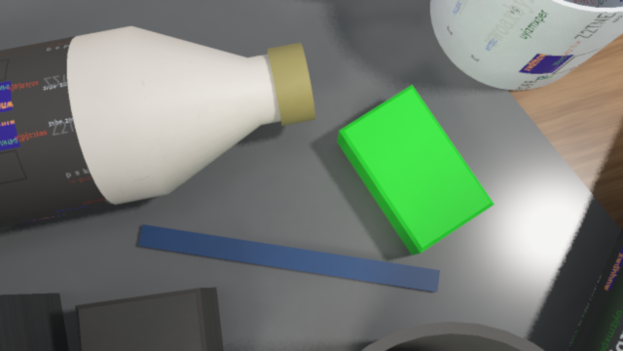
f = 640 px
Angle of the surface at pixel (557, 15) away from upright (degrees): 0
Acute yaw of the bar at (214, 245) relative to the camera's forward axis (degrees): 83
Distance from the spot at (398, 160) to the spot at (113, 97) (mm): 109
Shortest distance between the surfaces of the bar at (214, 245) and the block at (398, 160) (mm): 4
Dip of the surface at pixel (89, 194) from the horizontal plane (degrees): 67
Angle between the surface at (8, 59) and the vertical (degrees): 51
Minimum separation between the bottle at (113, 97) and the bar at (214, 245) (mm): 15
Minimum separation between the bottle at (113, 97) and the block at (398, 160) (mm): 11
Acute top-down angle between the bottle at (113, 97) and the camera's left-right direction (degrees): 11
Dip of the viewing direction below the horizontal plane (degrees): 80
